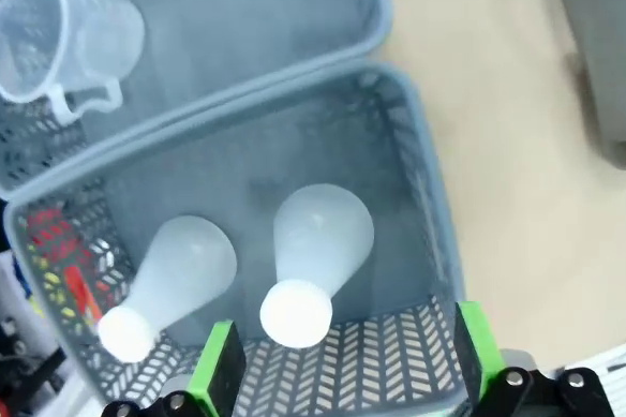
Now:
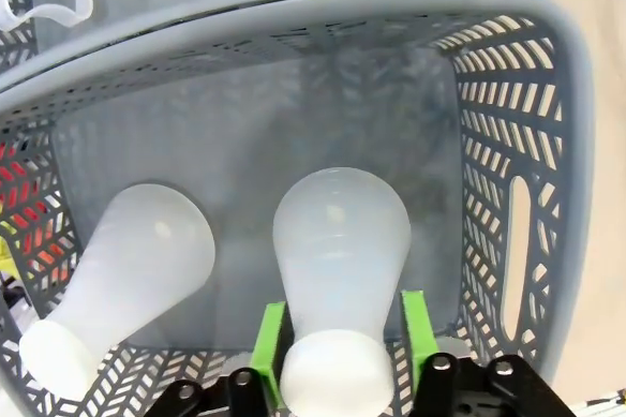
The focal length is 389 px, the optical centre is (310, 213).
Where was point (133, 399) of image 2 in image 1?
hidden
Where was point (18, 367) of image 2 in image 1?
[92, 361]
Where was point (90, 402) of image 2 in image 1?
[151, 389]
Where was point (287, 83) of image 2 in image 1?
[268, 131]
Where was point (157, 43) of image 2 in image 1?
[172, 130]
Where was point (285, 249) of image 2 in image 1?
[277, 245]
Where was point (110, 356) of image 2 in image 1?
[165, 356]
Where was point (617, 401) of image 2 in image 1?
out of view
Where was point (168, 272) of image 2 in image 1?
[202, 275]
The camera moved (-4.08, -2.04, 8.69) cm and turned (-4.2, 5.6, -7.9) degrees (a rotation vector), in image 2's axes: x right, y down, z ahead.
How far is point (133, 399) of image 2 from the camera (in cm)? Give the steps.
In image 1: hidden, so can't triangulate
Depth ≈ 24.5 cm
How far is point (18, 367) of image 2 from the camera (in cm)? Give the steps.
In image 1: (92, 361)
Lens distortion: too large to triangulate
Depth ≈ 19.1 cm
